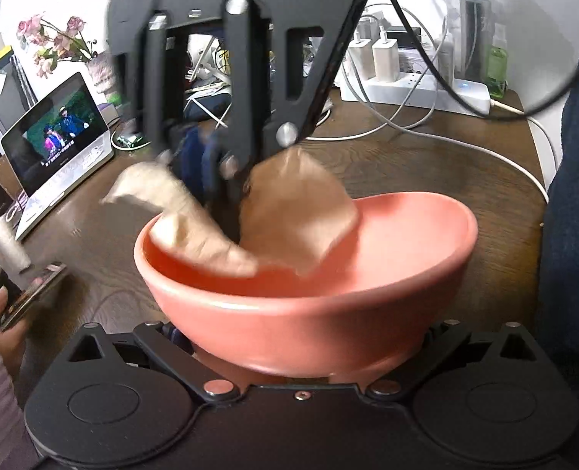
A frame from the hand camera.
Who's closer to the camera, the spot at x=418, y=371 or the spot at x=446, y=112? Answer: spot at x=418, y=371
Say which is more distant from the camera: the spot at x=93, y=245 or the spot at x=502, y=289. Answer: spot at x=93, y=245
Now find how far the spot at x=502, y=289 is from the spot at x=95, y=167. (Unit: mm) Leave out the unit. Answer: 660
what's the real distance the spot at x=493, y=235 to the spot at x=446, y=112
(Unit: mm) Leave out the unit. Answer: 218
depth of the spot at x=95, y=167
(Unit: mm) Leave out the unit. Answer: 471
